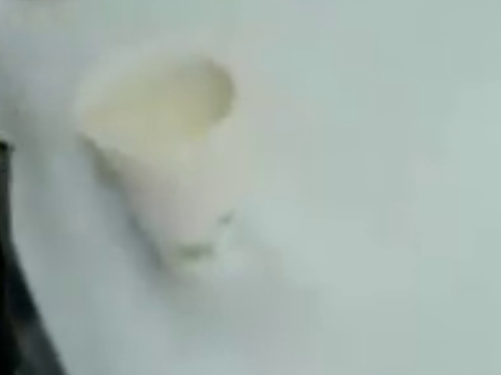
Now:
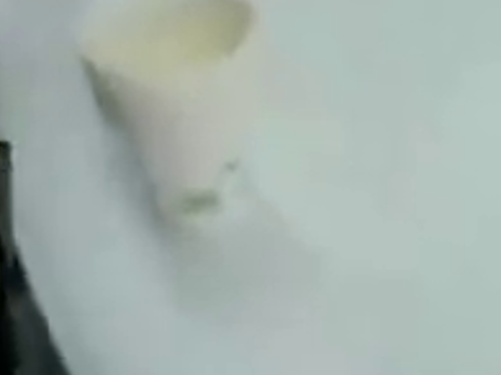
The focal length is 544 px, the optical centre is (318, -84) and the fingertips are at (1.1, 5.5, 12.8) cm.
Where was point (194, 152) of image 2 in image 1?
[189, 213]
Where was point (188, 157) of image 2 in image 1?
[184, 218]
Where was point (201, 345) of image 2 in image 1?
out of view
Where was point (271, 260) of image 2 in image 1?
[266, 299]
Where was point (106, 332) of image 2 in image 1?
[113, 365]
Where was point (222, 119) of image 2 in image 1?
[215, 182]
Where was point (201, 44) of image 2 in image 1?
[192, 113]
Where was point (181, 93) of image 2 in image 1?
[174, 164]
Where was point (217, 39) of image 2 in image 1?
[207, 107]
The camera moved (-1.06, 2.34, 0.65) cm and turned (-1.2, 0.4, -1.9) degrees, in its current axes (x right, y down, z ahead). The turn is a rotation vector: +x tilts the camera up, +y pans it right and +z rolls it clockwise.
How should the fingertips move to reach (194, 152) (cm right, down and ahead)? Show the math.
Match in image 1: (189, 213)
Lens distortion: too large to triangulate
Estimated depth ≈ 20.6 cm
Right of the camera ≈ -5.1 cm
Down from the camera ≈ 9.8 cm
From the fingertips = (right, down, depth) − fingertips = (-5.1, 9.8, 20.6) − (1.1, 5.5, 12.8) = (-6.2, 4.3, 7.8) cm
Between the fingers? no
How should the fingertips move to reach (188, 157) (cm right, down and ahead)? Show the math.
Match in image 1: (184, 218)
Lens distortion: too large to triangulate
Estimated depth ≈ 20.7 cm
Right of the camera ≈ -5.4 cm
Down from the camera ≈ 10.1 cm
From the fingertips = (right, down, depth) − fingertips = (-5.4, 10.1, 20.7) − (1.1, 5.5, 12.8) = (-6.5, 4.6, 7.9) cm
Between the fingers? no
